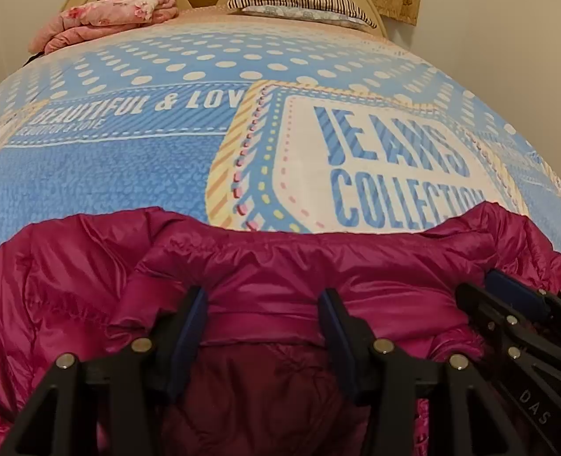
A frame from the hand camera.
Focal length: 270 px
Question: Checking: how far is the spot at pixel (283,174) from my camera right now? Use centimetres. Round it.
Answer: 18 cm

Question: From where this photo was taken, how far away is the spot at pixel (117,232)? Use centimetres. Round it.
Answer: 11 cm

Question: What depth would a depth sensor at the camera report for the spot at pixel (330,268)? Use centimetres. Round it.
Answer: 12 cm

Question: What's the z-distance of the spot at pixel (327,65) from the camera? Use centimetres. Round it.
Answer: 38 cm

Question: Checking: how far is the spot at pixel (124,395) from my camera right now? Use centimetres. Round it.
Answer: 5 cm

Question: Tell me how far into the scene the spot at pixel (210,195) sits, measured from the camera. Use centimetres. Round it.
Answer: 16 cm

